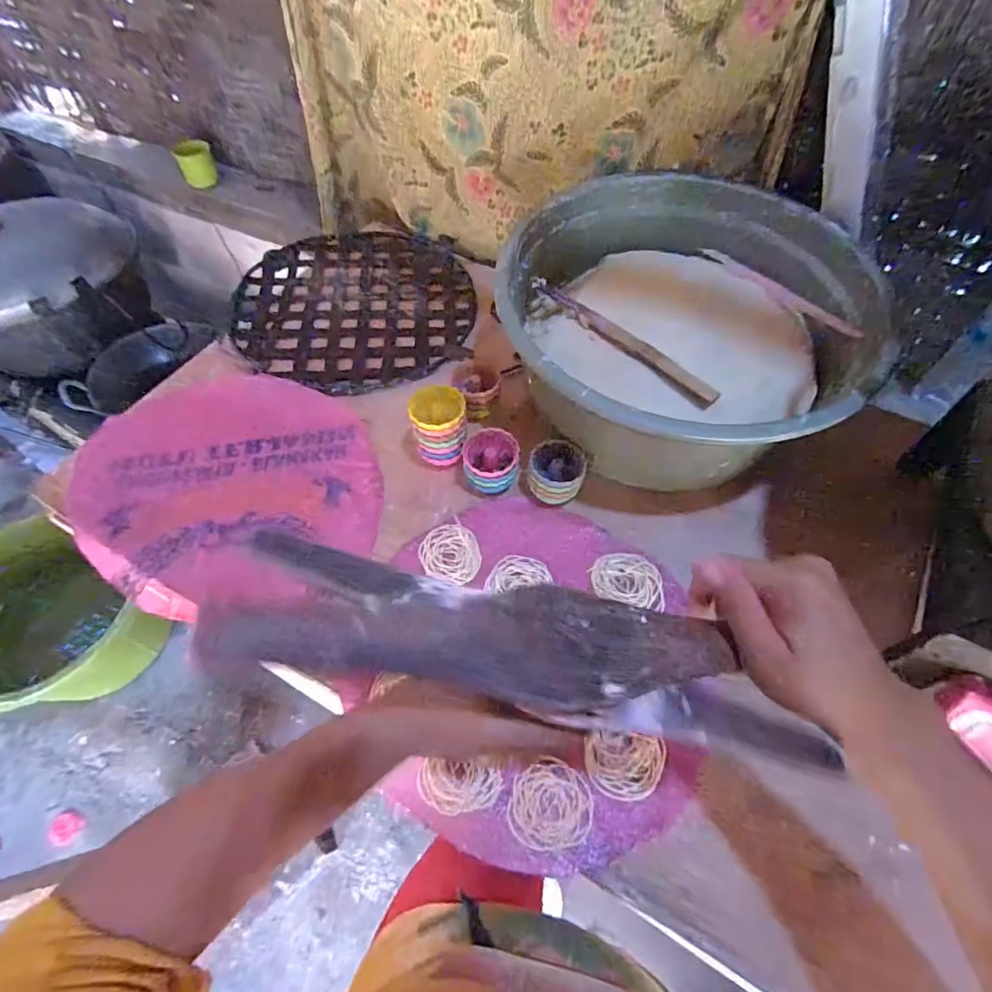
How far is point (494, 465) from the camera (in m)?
0.57
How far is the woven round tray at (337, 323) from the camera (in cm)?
77.5
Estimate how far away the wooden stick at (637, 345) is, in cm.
56.7
